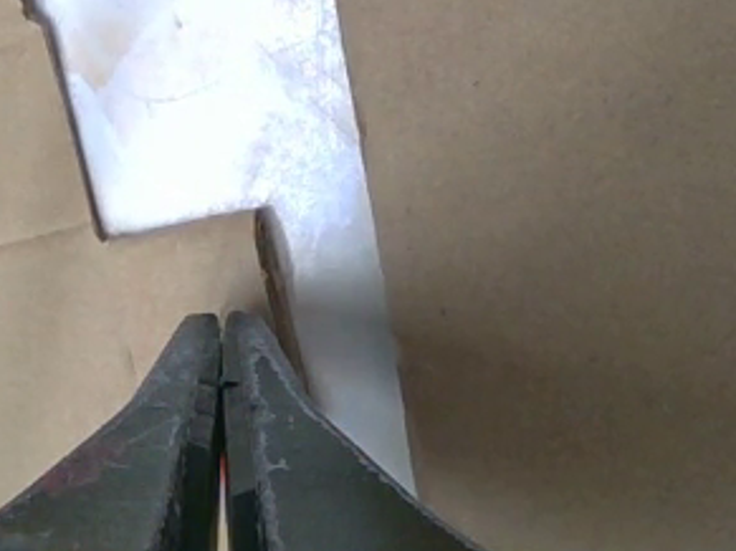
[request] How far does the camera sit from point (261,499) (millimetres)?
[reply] 88 millimetres.
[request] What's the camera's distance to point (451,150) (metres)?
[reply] 0.135 metres.
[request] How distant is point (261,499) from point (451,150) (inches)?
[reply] 2.4 inches.
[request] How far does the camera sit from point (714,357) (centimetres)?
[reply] 12.6 centimetres.
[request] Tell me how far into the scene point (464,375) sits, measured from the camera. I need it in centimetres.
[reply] 14.0 centimetres.
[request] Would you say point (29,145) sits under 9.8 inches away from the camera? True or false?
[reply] True.
